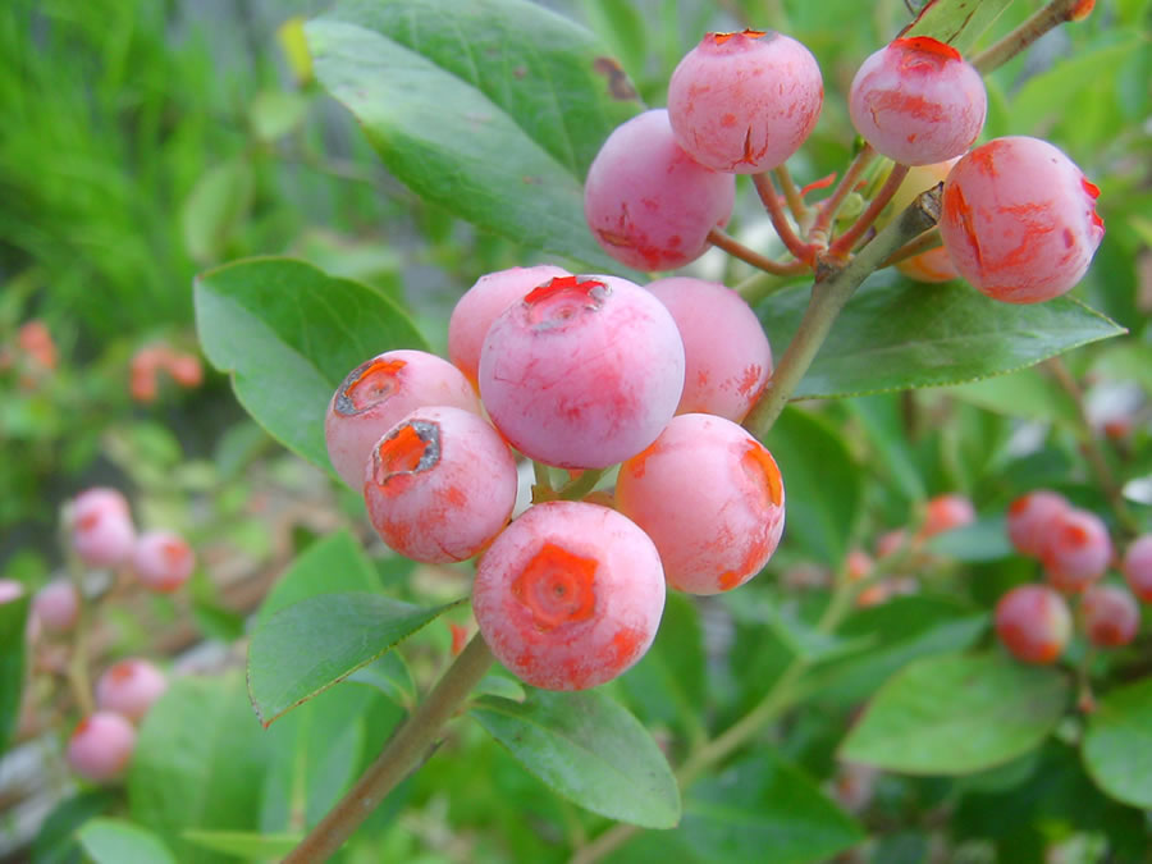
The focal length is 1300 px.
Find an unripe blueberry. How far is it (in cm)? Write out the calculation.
Pixel: (583, 371)
Endpoints: (485, 405), (680, 338)
Size in the image = sqrt((680 - 485)^2 + (405 - 338)^2) = 206 px
Actual size: about 1.3 cm
Depth = focal length * actual size / size in the image = 1300 * 1.3 / 206 = 8.2 cm
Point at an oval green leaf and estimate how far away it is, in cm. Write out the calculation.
Pixel: (959, 716)
Endpoints: (844, 741), (1066, 690)
Size in the image = sqrt((1066 - 844)^2 + (741 - 690)^2) = 228 px
Actual size: about 2.7 cm
Depth = focal length * actual size / size in the image = 1300 * 2.7 / 228 = 15.4 cm
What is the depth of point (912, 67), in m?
0.086
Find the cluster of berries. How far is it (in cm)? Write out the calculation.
Pixel: (895, 114)
Endpoints: (615, 133), (1095, 195)
Size in the image = sqrt((1095 - 615)^2 + (195 - 133)^2) = 484 px
Actual size: about 3.3 cm
Depth = focal length * actual size / size in the image = 1300 * 3.3 / 484 = 8.9 cm
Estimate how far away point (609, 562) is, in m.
0.080
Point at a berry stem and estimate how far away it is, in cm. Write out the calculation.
Pixel: (831, 306)
Endpoints: (744, 426), (933, 188)
Size in the image = sqrt((933 - 744)^2 + (426 - 188)^2) = 304 px
Actual size: about 2.1 cm
Depth = focal length * actual size / size in the image = 1300 * 2.1 / 304 = 9.0 cm
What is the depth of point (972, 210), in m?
0.087
